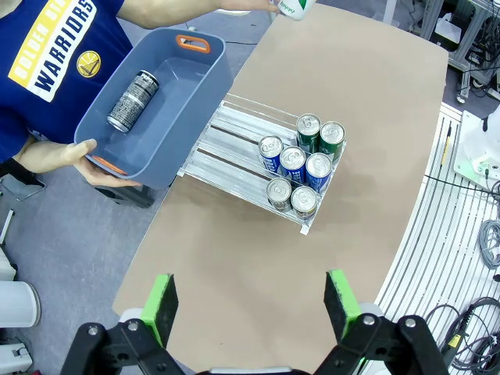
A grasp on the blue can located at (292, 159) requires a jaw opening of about 4.6 centimeters.
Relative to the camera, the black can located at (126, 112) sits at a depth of 52.0 centimeters.
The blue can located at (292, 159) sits 55.1 centimeters from the camera.
